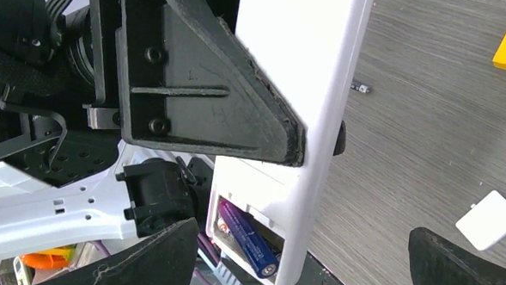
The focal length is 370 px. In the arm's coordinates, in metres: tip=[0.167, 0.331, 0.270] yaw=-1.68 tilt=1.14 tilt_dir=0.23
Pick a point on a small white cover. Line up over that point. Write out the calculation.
Small white cover: pixel (487, 219)
Spot straight below the gripper: (301, 232)
Error right in the picture: about 0.024 m
Error up in the picture: about 0.020 m
Picture right, in the arm's axes = (cos(yaw), sin(yaw)) = (cos(-1.68), sin(-1.68)) = (-0.109, -0.994)
Picture up, in the arm's axes = (-sin(yaw), cos(yaw)) = (0.994, -0.109)
Move = error right * picture right + error up * picture up = 0.024 * (-0.109, -0.994) + 0.020 * (0.994, -0.109) = (0.017, -0.026) m
Target = tip + move = (0.167, 0.331) + (0.017, -0.026) = (0.184, 0.305) m
Distance to move = sqrt(0.017^2 + (-0.026)^2) = 0.031 m
Lined up already (within 0.02 m)? 0.031 >= 0.02, so no
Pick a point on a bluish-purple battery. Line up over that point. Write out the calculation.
Bluish-purple battery: pixel (248, 238)
Spot straight below the gripper: (301, 232)
Error right in the picture: about -0.026 m
Error up in the picture: about -0.002 m
Picture right, in the arm's axes = (cos(yaw), sin(yaw)) = (cos(-1.68), sin(-1.68)) = (-0.109, -0.994)
Picture up, in the arm's axes = (-sin(yaw), cos(yaw)) = (0.994, -0.109)
Move = error right * picture right + error up * picture up = -0.026 * (-0.109, -0.994) + (-0.002) * (0.994, -0.109) = (0.001, 0.026) m
Target = tip + move = (0.167, 0.331) + (0.001, 0.026) = (0.168, 0.357) m
Distance to move = sqrt(0.001^2 + 0.026^2) = 0.026 m
Lined up already (within 0.02 m)? 0.026 >= 0.02, so no
